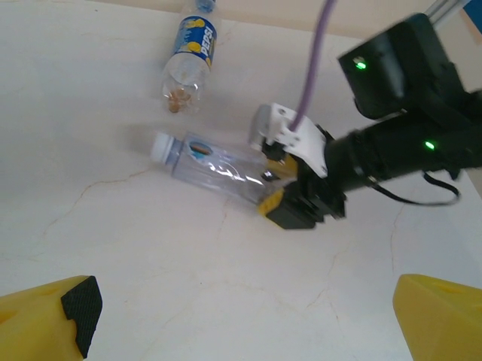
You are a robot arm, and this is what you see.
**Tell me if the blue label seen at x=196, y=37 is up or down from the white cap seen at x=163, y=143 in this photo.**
up

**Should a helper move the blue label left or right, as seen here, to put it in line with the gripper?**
right

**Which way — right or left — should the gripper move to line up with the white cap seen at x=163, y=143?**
left

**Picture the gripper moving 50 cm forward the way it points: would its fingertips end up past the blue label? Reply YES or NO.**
YES

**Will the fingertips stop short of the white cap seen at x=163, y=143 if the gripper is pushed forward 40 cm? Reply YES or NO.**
NO

